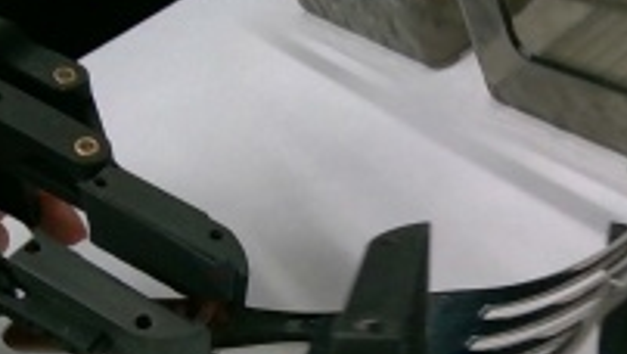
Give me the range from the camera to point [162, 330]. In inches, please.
5.4 inches
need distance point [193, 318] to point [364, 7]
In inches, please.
8.7 inches
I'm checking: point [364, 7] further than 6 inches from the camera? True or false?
true
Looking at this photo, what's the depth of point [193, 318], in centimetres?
16.5 centimetres
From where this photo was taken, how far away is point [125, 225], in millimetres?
161 millimetres
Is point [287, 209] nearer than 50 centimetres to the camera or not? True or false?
true
